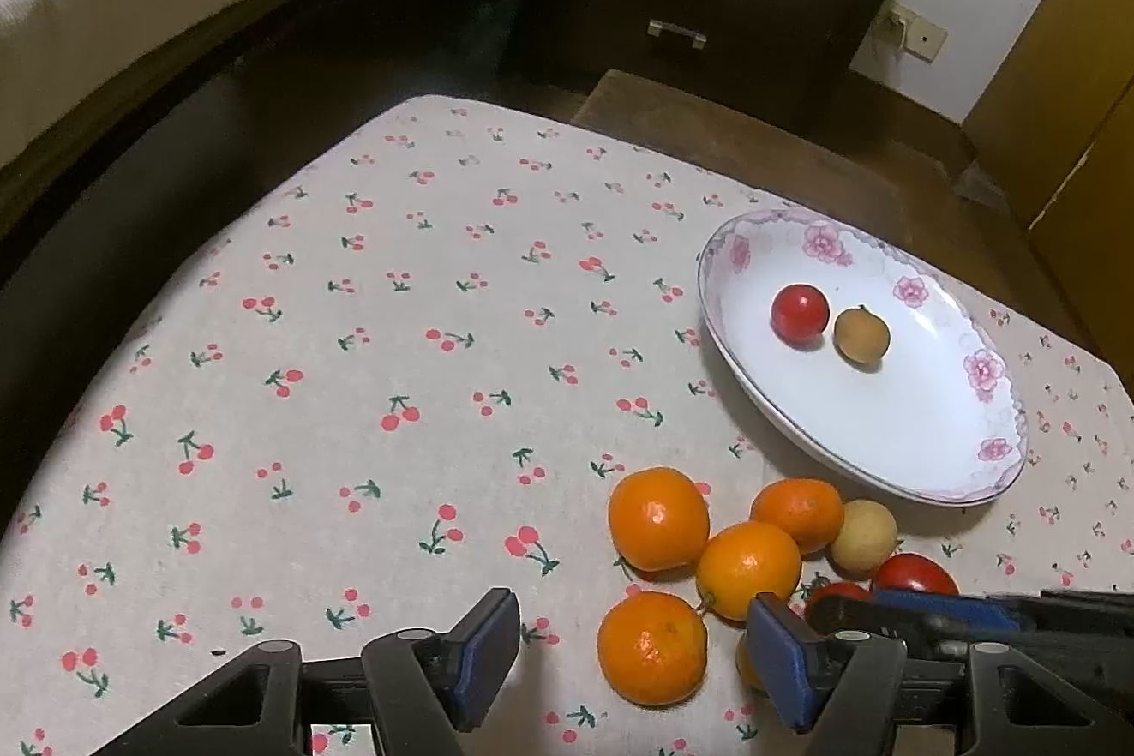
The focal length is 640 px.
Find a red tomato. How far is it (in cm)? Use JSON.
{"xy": [799, 306], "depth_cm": 29.1}
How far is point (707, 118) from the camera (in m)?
0.475
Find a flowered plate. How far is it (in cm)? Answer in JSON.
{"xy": [932, 426], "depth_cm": 30.7}
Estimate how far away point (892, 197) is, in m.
0.502
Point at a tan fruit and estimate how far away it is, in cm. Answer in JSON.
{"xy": [865, 543], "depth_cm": 23.2}
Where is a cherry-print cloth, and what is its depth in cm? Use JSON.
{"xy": [384, 407], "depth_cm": 22.2}
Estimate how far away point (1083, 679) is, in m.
0.104
